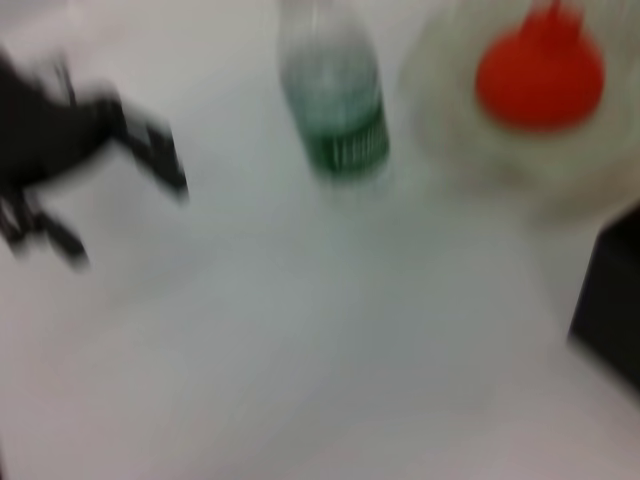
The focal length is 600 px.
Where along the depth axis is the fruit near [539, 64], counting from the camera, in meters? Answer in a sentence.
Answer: Measured from the camera, the fruit near [539, 64] is 0.415 m away.
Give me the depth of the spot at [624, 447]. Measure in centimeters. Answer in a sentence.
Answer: Measured from the camera, the spot at [624, 447] is 31.2 cm away.
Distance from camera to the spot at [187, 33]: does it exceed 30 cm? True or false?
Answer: true
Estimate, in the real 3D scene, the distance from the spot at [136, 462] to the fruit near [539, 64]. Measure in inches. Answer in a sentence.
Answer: The actual distance between the spot at [136, 462] and the fruit near [539, 64] is close to 14.3 in.
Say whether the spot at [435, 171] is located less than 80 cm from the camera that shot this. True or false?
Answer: true
